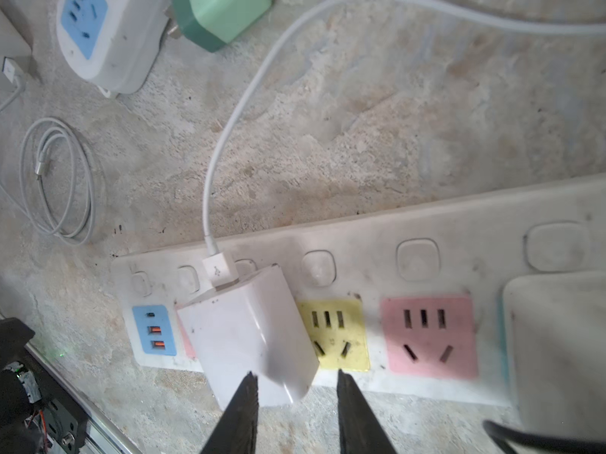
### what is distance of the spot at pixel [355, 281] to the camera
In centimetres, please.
11.7cm.

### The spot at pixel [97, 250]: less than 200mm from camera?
No.

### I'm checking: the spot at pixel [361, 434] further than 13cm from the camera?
No.

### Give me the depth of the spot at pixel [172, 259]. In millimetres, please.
157mm.

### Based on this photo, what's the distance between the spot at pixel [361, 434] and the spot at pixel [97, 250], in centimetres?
27.5cm.

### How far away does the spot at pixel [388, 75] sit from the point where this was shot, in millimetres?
129mm.

